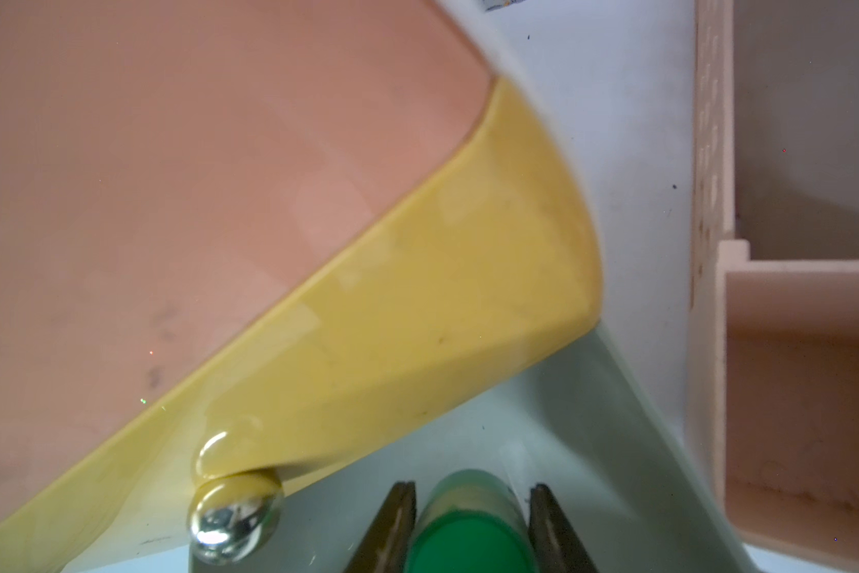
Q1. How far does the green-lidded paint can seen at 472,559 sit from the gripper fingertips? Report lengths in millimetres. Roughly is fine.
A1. 25 mm

